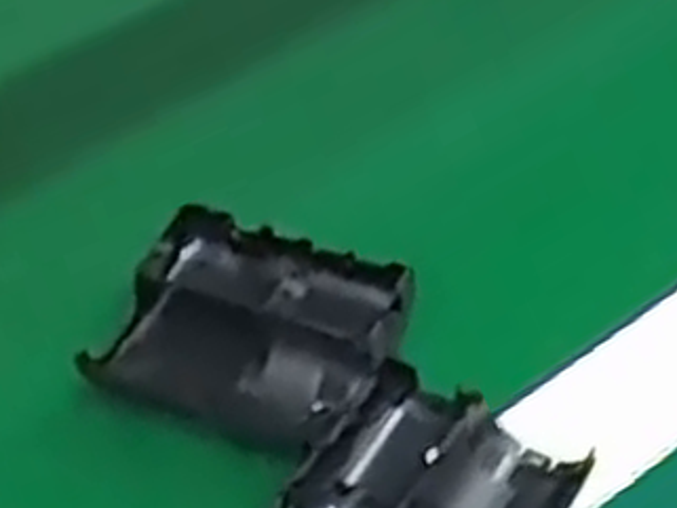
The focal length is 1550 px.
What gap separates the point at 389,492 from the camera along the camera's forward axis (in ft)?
1.327

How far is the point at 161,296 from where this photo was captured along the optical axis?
1.525ft

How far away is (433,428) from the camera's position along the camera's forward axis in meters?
0.426

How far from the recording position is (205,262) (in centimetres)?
47.6

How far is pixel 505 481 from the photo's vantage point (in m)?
0.414

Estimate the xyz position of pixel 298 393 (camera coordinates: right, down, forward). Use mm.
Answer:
(-11, 40, 448)

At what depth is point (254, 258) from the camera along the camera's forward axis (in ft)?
1.551

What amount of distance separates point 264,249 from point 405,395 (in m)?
0.071

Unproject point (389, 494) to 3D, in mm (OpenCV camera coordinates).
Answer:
(13, 63, 404)

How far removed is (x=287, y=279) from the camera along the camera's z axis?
1.543ft

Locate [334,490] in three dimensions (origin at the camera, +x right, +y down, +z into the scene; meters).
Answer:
(-0.001, 0.063, 0.411)

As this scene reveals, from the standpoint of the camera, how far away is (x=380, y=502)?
0.404 metres

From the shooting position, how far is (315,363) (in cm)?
45.0

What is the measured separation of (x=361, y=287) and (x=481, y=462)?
7.4cm
